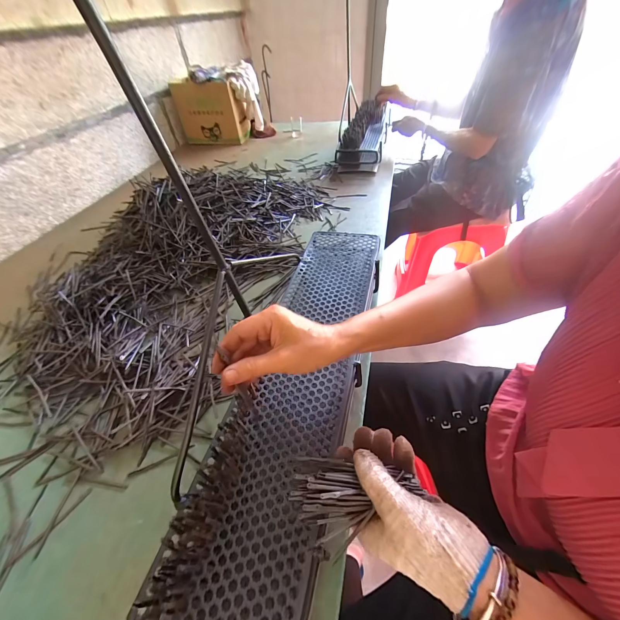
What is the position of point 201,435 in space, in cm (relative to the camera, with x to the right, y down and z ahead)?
(-16.4, 19.0, 41.5)

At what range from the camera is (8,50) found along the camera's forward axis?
2.563 ft

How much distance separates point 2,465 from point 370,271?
25.95 inches

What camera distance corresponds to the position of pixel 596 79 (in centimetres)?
74.4

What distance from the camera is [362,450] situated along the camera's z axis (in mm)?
268

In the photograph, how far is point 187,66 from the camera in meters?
1.470

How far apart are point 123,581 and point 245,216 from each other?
0.717 metres

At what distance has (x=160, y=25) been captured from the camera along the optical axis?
1.253 meters

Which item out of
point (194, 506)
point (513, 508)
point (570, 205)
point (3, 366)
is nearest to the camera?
point (570, 205)

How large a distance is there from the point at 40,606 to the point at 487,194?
1318mm

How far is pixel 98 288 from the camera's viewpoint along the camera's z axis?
0.595 meters

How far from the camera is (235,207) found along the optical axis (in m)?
0.770

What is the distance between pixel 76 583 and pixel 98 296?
483mm

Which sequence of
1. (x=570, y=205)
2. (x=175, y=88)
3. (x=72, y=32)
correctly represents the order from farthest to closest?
(x=175, y=88), (x=72, y=32), (x=570, y=205)

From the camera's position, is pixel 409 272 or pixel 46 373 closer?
pixel 46 373

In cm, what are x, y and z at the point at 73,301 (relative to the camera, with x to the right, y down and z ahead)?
(-49.8, -1.8, 58.0)

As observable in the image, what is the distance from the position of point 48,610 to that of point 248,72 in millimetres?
1746

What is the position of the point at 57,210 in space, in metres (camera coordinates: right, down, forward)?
(-0.871, -0.344, 0.951)

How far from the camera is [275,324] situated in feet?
0.873

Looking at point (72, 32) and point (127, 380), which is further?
point (72, 32)

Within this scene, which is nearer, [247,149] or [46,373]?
[46,373]

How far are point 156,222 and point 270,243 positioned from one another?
30.2 cm

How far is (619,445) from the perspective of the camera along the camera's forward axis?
19.6 cm
